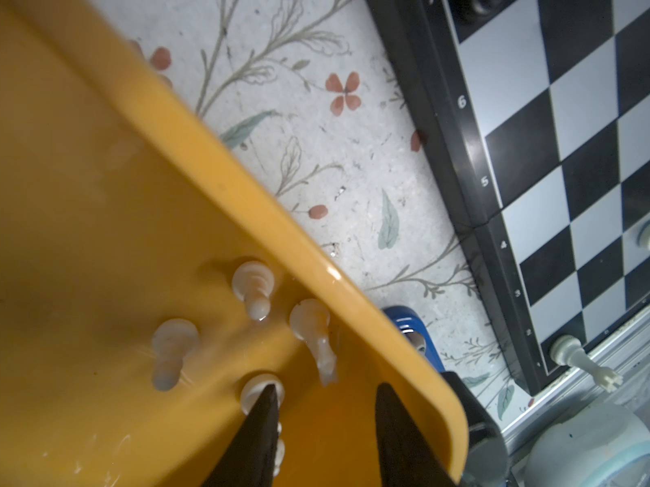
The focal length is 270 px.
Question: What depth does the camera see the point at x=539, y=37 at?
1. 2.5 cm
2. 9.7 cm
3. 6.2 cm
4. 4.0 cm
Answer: 2. 9.7 cm

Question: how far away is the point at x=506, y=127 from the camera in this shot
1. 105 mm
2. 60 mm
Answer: 1. 105 mm

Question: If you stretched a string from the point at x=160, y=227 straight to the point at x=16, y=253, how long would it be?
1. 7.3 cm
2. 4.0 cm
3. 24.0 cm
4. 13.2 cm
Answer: 2. 4.0 cm

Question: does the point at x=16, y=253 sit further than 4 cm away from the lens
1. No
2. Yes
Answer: 2. Yes

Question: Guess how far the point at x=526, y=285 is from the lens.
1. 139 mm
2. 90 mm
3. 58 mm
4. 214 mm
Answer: 1. 139 mm

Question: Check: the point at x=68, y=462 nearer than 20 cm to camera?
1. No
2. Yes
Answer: 2. Yes

